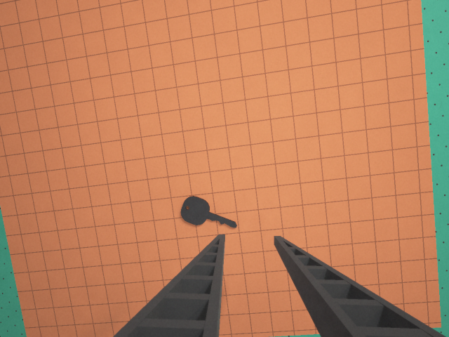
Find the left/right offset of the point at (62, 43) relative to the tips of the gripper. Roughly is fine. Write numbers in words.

Left seven inches

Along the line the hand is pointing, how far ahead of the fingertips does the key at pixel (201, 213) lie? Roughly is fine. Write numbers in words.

Three inches

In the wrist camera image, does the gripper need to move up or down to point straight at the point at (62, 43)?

Up

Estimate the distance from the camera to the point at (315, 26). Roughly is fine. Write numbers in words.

Eight inches

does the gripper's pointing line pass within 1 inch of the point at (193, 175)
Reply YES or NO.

NO

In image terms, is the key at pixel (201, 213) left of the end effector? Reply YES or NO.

YES

